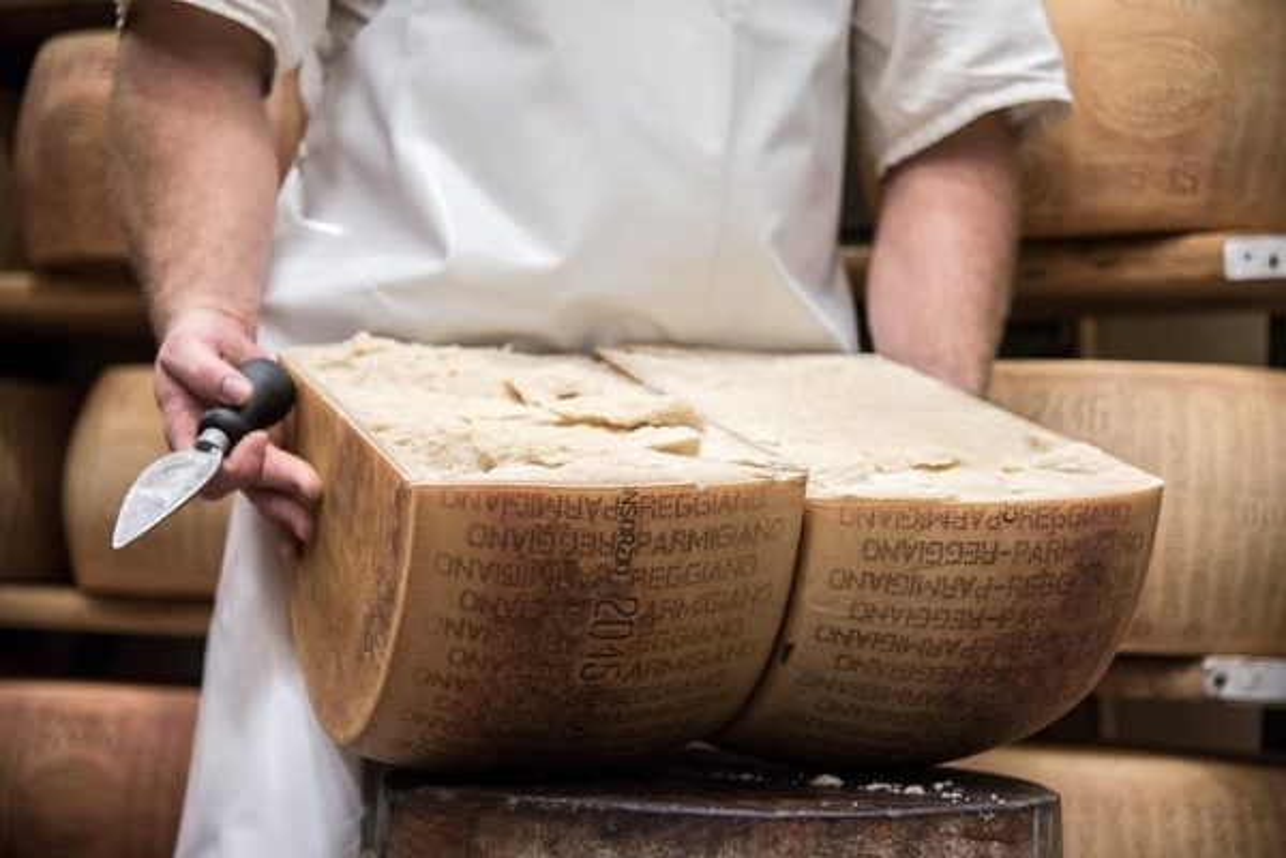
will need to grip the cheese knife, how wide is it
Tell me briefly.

Something like 3 cm.

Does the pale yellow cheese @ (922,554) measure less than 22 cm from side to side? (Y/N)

N

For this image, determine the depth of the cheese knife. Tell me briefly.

Somewhere near 163 cm.

